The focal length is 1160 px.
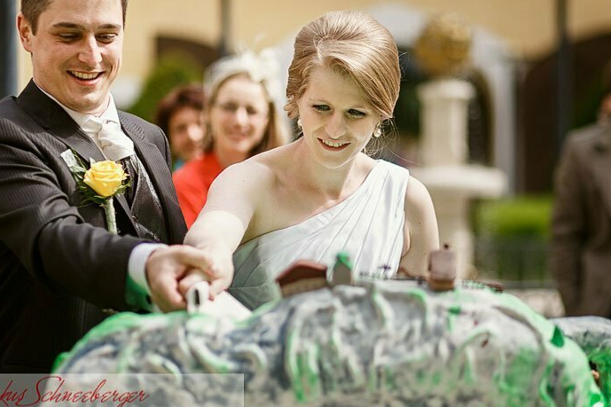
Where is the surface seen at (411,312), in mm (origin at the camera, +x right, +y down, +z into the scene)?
(204, 211, 2238)

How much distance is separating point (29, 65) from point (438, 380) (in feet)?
20.5

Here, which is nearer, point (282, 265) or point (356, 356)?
point (356, 356)

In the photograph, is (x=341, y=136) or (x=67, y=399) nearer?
(x=67, y=399)

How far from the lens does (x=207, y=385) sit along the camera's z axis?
2.21 m

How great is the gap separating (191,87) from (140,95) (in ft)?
34.1

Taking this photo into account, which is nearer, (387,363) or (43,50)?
(387,363)

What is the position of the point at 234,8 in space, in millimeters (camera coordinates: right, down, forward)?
(-1237, -3404, 20286)

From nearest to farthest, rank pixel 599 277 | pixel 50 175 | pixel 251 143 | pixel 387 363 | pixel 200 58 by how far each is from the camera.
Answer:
1. pixel 387 363
2. pixel 50 175
3. pixel 251 143
4. pixel 599 277
5. pixel 200 58

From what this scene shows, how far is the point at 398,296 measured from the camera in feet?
7.39

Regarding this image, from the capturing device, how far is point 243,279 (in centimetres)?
278

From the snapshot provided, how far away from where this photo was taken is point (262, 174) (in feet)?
9.20

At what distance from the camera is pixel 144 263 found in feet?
7.77

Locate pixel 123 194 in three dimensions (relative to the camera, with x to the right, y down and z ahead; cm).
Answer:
(-44, -2, 285)

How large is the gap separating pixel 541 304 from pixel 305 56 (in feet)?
32.4

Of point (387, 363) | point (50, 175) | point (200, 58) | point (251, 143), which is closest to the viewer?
point (387, 363)

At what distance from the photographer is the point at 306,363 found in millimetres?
2190

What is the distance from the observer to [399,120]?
23023 millimetres

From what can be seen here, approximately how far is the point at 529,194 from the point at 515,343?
19166 millimetres

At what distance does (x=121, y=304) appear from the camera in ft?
8.08

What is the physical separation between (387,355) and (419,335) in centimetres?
7

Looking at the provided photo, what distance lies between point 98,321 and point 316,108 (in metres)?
0.71

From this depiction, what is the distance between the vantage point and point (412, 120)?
23.0 metres
